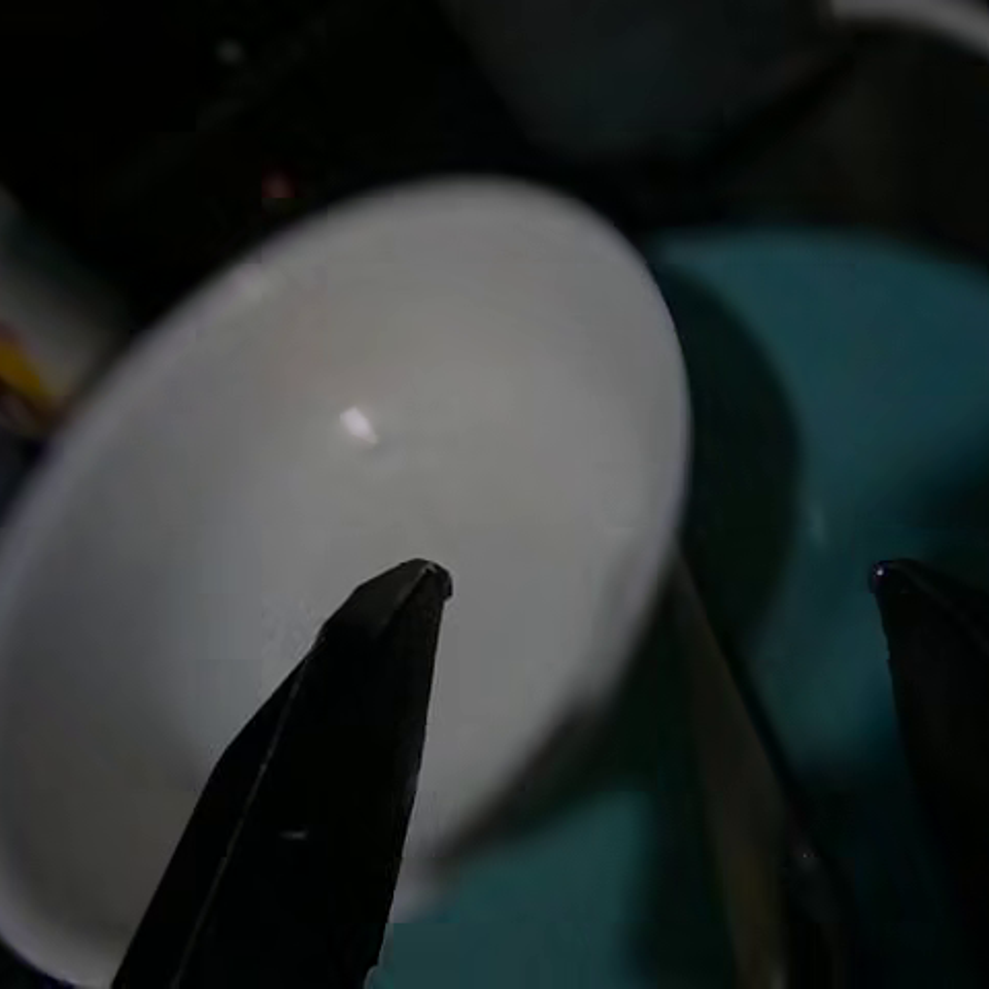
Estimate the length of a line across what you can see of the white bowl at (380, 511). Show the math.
Physical span ≈ 14.2 cm
Edge pixels: (5, 939), (621, 238)
Apparent span = sqrt((621 - 5)^2 + (939 - 238)^2) = 933 px
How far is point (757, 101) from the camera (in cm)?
26.1
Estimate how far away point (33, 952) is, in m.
0.12
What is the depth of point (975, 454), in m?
0.14
